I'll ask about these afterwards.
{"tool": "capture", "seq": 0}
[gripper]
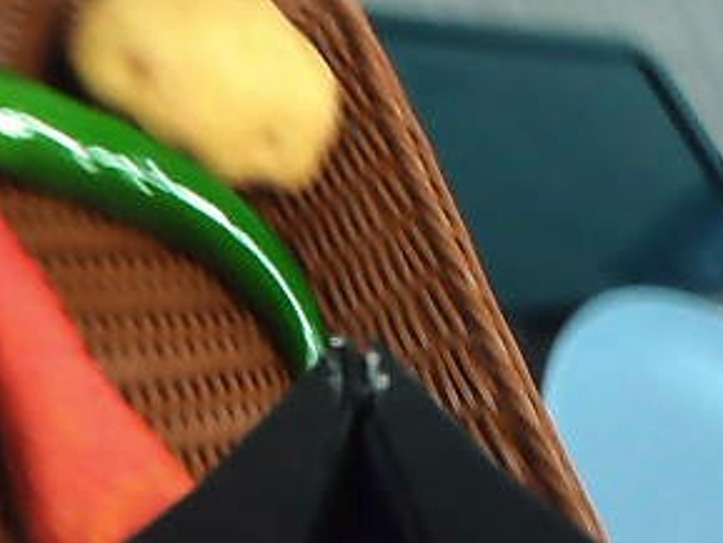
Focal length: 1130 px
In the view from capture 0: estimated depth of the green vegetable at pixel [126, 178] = 337 millimeters
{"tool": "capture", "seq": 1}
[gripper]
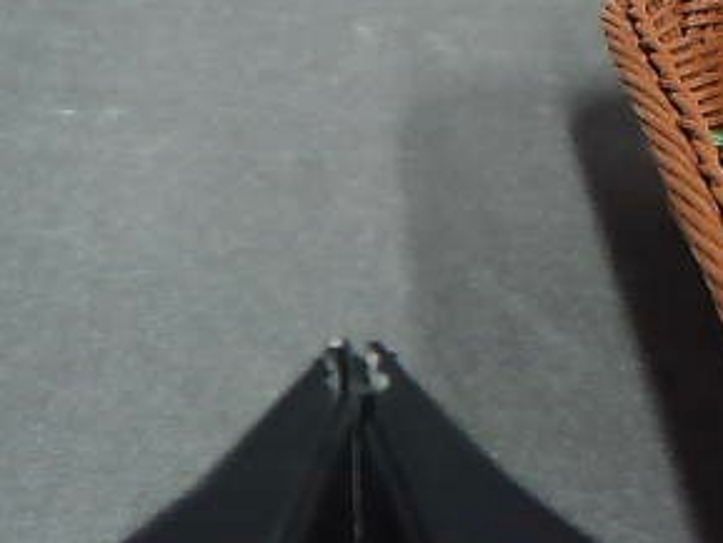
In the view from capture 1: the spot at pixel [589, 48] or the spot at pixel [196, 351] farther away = The spot at pixel [589, 48]
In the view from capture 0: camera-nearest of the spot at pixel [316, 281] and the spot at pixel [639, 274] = The spot at pixel [316, 281]
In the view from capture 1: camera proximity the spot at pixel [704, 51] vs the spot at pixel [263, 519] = The spot at pixel [263, 519]
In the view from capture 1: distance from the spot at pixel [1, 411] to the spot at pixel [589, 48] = 277 millimeters
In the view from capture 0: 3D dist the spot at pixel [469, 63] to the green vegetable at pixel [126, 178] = 240 millimeters
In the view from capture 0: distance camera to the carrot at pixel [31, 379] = 284 millimeters
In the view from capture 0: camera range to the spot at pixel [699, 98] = 644 millimeters
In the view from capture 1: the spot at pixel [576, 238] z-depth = 355 millimeters
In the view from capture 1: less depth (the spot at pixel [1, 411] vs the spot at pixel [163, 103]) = The spot at pixel [1, 411]
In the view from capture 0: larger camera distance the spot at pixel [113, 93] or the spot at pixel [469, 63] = The spot at pixel [469, 63]
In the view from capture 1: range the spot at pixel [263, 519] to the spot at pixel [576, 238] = 275 millimeters
